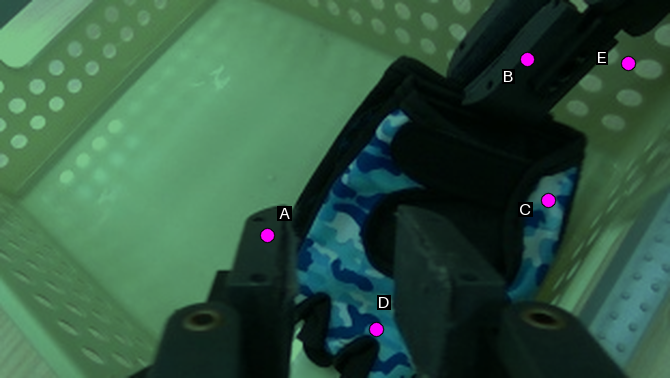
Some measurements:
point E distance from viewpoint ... 180 mm
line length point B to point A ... 96 mm
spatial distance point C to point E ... 60 mm
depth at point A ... 93 mm
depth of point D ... 177 mm
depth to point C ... 172 mm
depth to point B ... 141 mm
